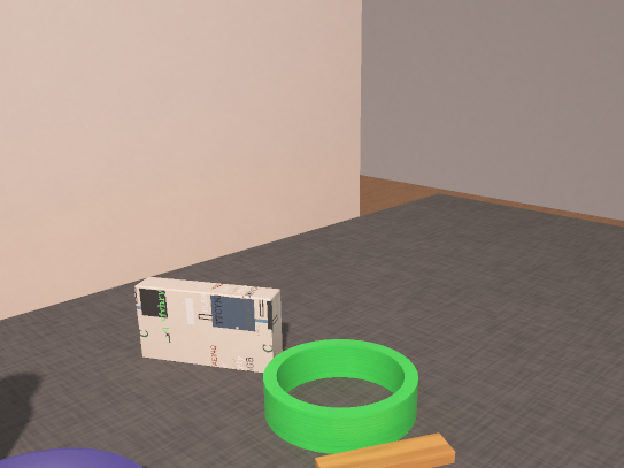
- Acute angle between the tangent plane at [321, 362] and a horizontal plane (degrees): 90
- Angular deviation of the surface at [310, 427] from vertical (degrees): 0
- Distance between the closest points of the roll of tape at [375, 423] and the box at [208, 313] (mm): 14
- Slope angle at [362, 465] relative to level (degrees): 1
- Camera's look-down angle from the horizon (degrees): 16
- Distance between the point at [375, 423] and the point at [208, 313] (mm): 143
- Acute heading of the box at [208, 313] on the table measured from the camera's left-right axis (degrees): 16
